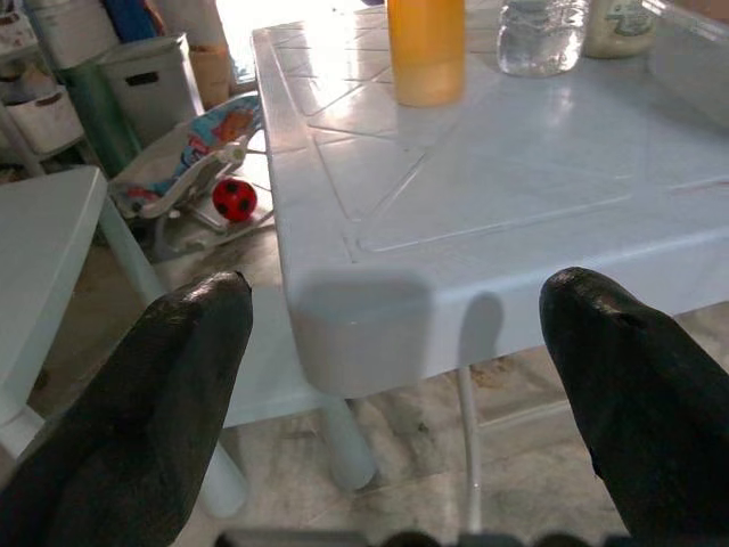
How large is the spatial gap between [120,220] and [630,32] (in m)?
1.05

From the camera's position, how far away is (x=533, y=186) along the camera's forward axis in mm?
213

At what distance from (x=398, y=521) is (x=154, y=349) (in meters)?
0.83

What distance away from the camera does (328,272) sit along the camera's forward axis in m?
0.17

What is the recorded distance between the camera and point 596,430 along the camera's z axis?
0.258 ft

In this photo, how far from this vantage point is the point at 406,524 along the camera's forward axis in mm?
777

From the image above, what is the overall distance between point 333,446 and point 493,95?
2.117 ft

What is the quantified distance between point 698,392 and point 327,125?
11.13 inches

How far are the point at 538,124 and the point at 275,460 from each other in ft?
2.69

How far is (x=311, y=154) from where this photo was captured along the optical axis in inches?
10.66

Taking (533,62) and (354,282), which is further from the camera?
(533,62)

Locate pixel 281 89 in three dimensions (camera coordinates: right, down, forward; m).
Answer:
(-0.075, -0.157, 0.395)

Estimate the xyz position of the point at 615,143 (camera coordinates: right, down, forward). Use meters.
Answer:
(0.132, -0.069, 0.244)

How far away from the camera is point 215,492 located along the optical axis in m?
0.79

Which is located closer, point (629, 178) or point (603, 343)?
point (603, 343)

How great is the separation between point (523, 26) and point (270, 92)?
208 mm

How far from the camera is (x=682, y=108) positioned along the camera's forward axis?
27.1 centimetres

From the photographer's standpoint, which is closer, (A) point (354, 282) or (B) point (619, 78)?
(A) point (354, 282)

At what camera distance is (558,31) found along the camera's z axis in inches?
13.28

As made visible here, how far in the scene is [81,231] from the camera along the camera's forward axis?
82.8 cm

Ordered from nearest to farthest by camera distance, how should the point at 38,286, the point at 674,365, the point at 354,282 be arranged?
the point at 674,365 → the point at 354,282 → the point at 38,286

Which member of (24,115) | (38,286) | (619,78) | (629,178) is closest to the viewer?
(629,178)

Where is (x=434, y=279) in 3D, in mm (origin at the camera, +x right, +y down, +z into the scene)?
(23, 3, 164)
